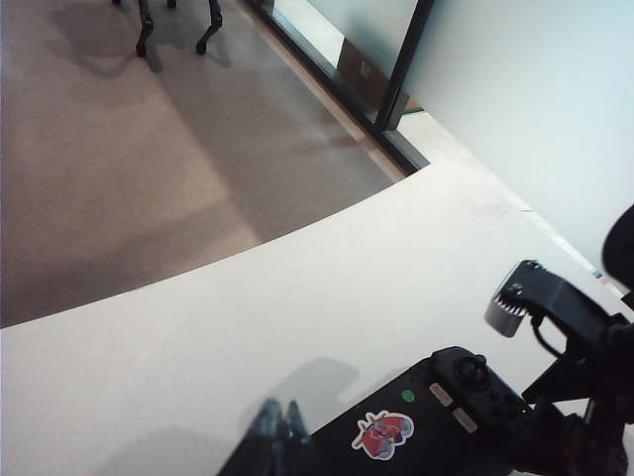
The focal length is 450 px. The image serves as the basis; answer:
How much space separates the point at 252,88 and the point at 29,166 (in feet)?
3.05

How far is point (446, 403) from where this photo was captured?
0.36m

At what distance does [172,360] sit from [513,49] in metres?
1.33

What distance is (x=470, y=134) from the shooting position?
1.54 metres

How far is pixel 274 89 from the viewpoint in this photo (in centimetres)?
200.8

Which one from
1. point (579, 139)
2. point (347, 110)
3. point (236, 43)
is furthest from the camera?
point (236, 43)

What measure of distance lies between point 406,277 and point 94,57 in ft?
6.24

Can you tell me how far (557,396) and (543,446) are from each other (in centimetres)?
7.8

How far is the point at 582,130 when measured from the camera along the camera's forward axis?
120.4 cm

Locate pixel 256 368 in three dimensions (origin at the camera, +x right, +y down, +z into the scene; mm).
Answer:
(-58, 108, 376)

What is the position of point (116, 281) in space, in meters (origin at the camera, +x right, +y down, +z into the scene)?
(-0.567, 0.114, 1.226)

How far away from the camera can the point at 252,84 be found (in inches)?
78.58

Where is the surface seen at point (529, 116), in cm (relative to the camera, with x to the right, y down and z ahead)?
(59.9, -36.0, 132.8)

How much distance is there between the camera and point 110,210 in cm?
137.7

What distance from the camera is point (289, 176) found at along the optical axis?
166.2 cm

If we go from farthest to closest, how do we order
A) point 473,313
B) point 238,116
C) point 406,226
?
1. point 238,116
2. point 406,226
3. point 473,313

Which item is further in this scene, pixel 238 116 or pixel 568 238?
pixel 238 116

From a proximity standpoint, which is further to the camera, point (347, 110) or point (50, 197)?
point (347, 110)

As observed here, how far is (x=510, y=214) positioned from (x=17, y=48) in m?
2.03

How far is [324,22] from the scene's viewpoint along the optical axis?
2.17m

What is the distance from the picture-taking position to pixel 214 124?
69.10 inches

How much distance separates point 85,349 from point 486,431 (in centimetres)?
31.9

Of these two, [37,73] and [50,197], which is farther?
[37,73]
